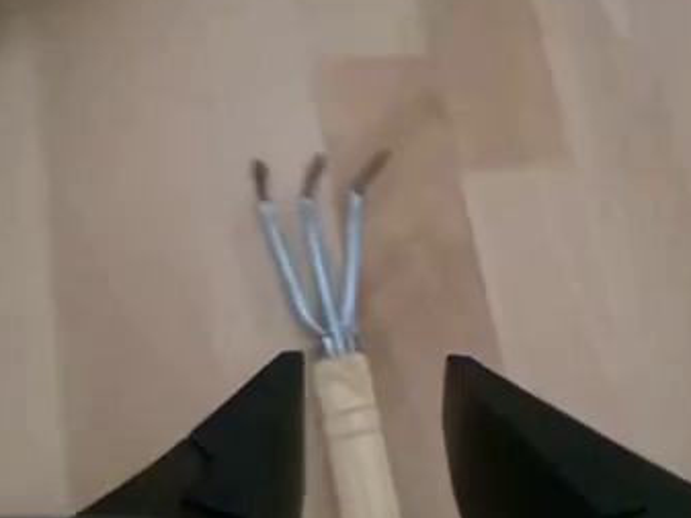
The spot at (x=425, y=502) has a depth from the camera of 21 centimeters.
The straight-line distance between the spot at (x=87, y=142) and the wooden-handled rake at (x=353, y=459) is 13 centimeters.
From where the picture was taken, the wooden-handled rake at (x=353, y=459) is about 20 centimeters away.
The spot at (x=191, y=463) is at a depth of 7 centimeters.
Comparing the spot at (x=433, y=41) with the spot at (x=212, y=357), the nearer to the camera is the spot at (x=212, y=357).
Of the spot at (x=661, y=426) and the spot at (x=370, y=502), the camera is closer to the spot at (x=370, y=502).
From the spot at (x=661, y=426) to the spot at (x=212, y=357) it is 15 centimeters.
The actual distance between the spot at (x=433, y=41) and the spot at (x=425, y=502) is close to 16 centimeters.
